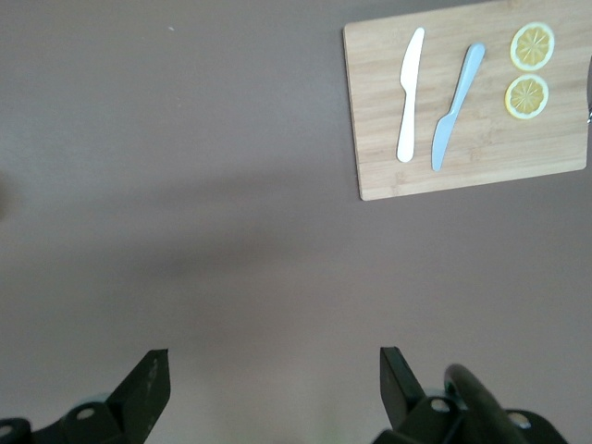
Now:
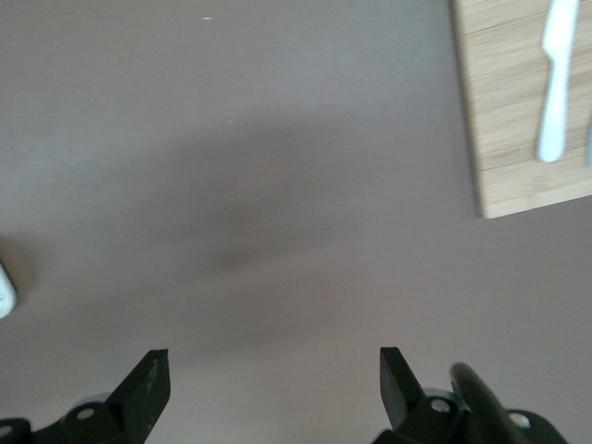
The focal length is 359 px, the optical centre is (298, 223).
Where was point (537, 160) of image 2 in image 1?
[398, 160]
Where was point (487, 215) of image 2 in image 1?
[364, 198]
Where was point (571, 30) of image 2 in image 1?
[417, 73]
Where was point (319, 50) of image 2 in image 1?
[249, 63]
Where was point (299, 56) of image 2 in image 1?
[234, 65]
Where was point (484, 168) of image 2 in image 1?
[361, 162]
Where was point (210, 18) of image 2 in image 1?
[173, 30]
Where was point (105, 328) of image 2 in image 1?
[56, 262]
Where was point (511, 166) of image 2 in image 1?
[380, 163]
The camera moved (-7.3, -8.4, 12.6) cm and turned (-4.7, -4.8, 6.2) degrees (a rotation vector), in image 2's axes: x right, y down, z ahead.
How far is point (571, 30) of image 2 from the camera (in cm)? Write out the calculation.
In image 1: (417, 73)
Lens distortion: small
With the camera's turn undone = (417, 73) rotated by (4.7, 4.8, -6.2) degrees = (437, 17)
Parallax in x = 437 - 571 = -134 px
Pixels from centre = 437 - 298 = 139 px
Depth = (focal length * move right - pixels from centre * move ahead) / parallax = (359 * (-7.3) - 139 * 12.6) / (-134) = (-2620.7 - 1751.4) / (-134) = -4372.1 / (-134) = 32.6 cm
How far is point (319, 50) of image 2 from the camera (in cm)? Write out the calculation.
In image 1: (249, 63)
Lens distortion: small
With the camera's turn undone = (249, 63) rotated by (4.7, 4.8, -6.2) degrees = (259, 33)
Parallax in x = 259 - 319 = -60 px
Pixels from centre = 259 - 298 = -39 px
Depth = (focal length * move right - pixels from centre * move ahead) / parallax = (359 * (-7.3) - (-39) * 12.6) / (-60) = (-2620.7 - (-491.4)) / (-60) = -2129.3 / (-60) = 35.5 cm
